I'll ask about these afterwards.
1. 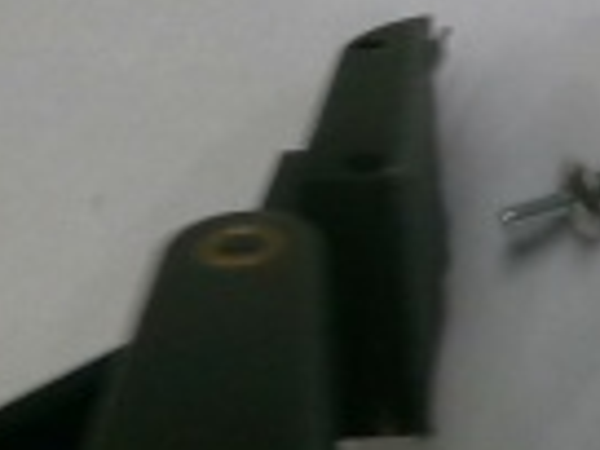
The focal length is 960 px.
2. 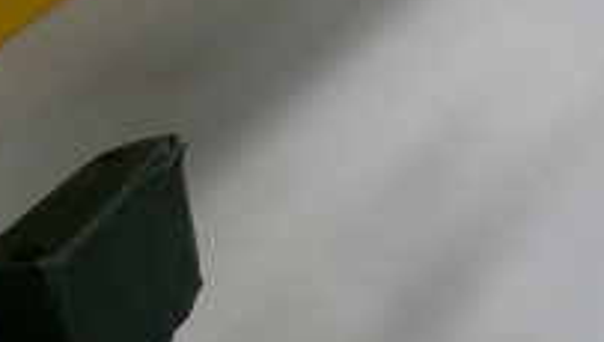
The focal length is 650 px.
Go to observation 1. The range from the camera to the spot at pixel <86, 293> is 115 mm.
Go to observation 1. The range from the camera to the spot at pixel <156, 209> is 115 mm.
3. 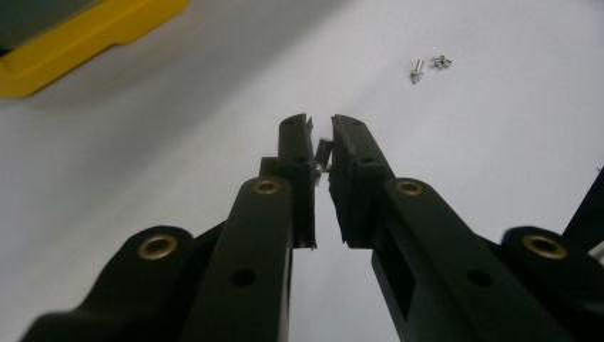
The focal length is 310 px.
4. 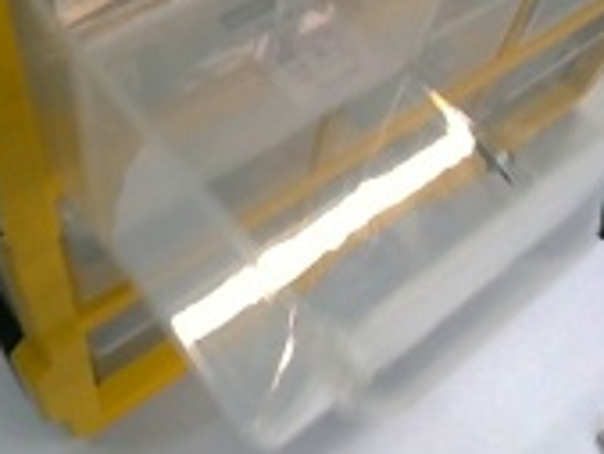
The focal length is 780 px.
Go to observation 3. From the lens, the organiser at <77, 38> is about 181 mm away.
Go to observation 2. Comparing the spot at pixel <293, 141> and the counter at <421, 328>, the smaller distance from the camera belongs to the counter at <421, 328>.
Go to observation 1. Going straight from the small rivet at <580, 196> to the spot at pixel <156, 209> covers 48 mm.
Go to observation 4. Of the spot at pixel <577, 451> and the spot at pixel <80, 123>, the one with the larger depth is the spot at pixel <577, 451>.
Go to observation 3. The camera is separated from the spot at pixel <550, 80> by 267 mm.
